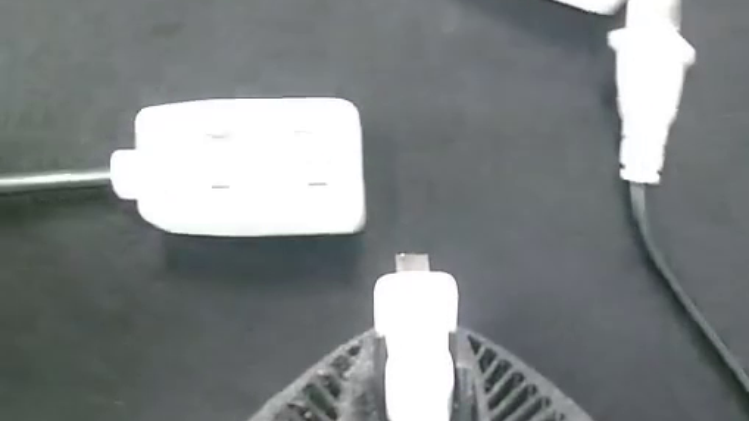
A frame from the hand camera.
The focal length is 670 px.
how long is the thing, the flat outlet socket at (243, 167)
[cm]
5.9 centimeters
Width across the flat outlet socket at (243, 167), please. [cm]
3.2 centimeters
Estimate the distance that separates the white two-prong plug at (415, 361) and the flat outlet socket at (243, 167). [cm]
6.6 centimeters
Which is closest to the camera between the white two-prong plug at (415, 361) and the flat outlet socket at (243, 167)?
the white two-prong plug
